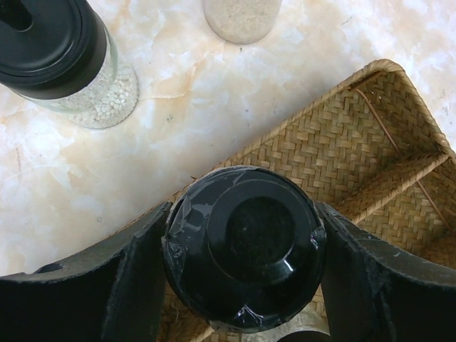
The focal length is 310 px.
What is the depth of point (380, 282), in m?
0.07
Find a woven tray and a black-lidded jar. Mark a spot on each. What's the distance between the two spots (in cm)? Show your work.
Woven tray: pixel (359, 149), depth ≈ 27.9 cm
Black-lidded jar: pixel (246, 238), depth ≈ 10.4 cm
Difference in the image plane ≈ 11.3 cm
Depth difference = 27.9 − 10.4 = 17.5 cm
Straight-line distance = √(difference in the image plane² + depth difference²) = √(11.3² + 17.5²) = 20.8 cm
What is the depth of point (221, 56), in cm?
26.9
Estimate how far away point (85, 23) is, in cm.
15.3
